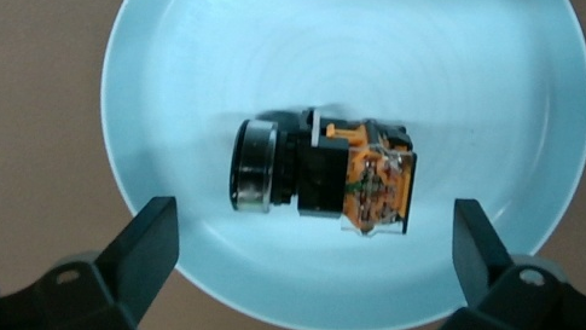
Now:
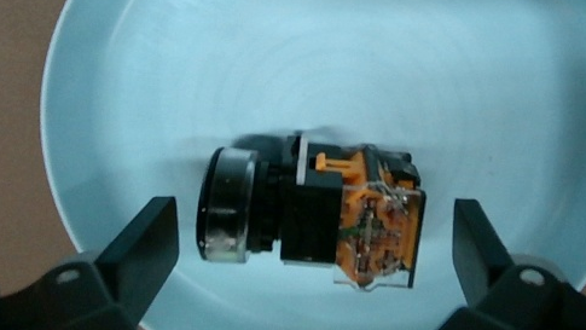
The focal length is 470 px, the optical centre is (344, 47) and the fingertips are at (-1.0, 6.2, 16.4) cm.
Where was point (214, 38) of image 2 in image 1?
[241, 29]
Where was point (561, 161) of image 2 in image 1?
[530, 135]
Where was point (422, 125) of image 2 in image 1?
[415, 103]
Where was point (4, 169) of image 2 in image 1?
[65, 140]
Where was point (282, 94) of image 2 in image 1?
[298, 76]
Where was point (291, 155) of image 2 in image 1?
[307, 124]
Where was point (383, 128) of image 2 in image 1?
[382, 106]
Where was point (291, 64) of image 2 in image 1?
[306, 51]
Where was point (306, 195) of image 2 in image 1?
[319, 156]
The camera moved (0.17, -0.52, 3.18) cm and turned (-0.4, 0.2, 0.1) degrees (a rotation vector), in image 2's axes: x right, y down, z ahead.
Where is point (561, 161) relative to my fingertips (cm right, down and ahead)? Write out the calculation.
In image 1: (530, 135)
Lens distortion: small
Without the rotation = (530, 135) rotated by (0.4, -0.2, -0.1) degrees = (528, 131)
Shift in x = 528 - 561 = -33 px
Pixels from centre = 528 - 344 = 184 px
Depth = (focal length * move right - pixels from centre * move ahead) / shift = (470 * 0.17 - 184 * 3.18) / (-33) = (79.9 - 585.12) / (-33) = -505.22 / (-33) = 15.3 cm
Right of the camera = (x - centre x) * depth / focal length = (561 - 344) * 15.3 / 470 = 7.1 cm
Down from the camera = (y - centre y) * depth / focal length = (161 - 47) * 15.3 / 470 = 3.7 cm
Offset = (right, down, depth) - fingertips = (7.1, 3.7, 15.3) - (-1.0, 6.2, 16.4) = (8.1, -2.5, -1.1) cm
Between the fingers? no
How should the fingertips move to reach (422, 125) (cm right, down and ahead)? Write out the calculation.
In image 1: (415, 103)
Lens distortion: small
Without the rotation = (415, 103) rotated by (0.4, -0.2, -0.1) degrees = (413, 100)
Shift in y = 100 - 125 = -25 px
Pixels from centre = 100 - 47 = 53 px
Depth = (focal length * move down - pixels from centre * move ahead) / shift = (470 * (-0.52) - 53 * 3.18) / (-25) = (-244.4 - 168.54) / (-25) = -412.94 / (-25) = 16.5 cm
Right of the camera = (x - centre x) * depth / focal length = (422 - 344) * 16.5 / 470 = 2.7 cm
Down from the camera = (y - centre y) * depth / focal length = (125 - 47) * 16.5 / 470 = 2.7 cm
Offset = (right, down, depth) - fingertips = (2.7, 2.7, 16.5) - (-1.0, 6.2, 16.4) = (3.7, -3.5, 0.1) cm
Between the fingers? no
